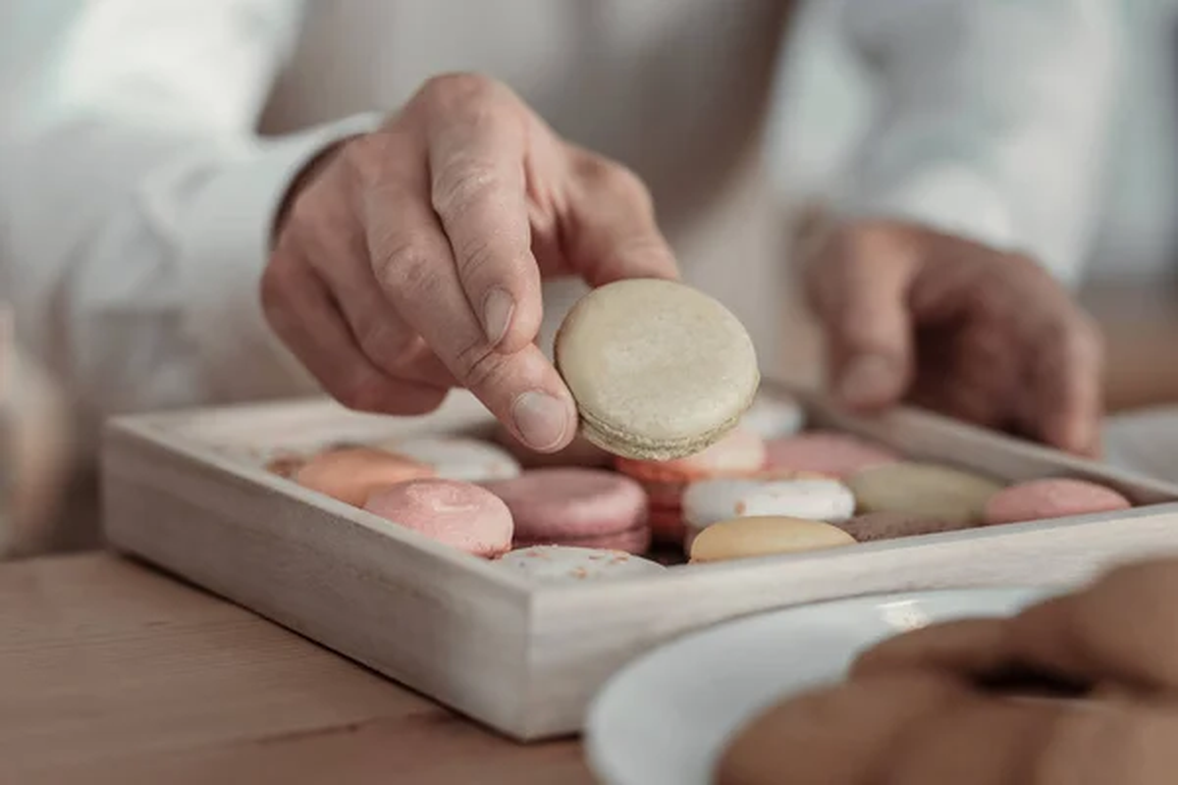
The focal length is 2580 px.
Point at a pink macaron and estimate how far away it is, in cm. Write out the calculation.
Position in the image: (576, 509)
Endpoints: (487, 489), (644, 519)
Apparent size = sqrt((644 - 487)^2 + (519 - 489)^2) = 160 px
Real size ≈ 3.9 cm
Distance = focal length * real size / apparent size = 2580 * 3.9 / 160 = 62.9 cm
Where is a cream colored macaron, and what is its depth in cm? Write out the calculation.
Position in the image: (656, 367)
Endpoints: (556, 336), (750, 401)
Apparent size = sqrt((750 - 556)^2 + (401 - 336)^2) = 205 px
Real size ≈ 4.8 cm
Distance = focal length * real size / apparent size = 2580 * 4.8 / 205 = 60.4 cm
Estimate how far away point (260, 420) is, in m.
0.716
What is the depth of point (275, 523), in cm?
60.6
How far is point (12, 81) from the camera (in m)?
0.878
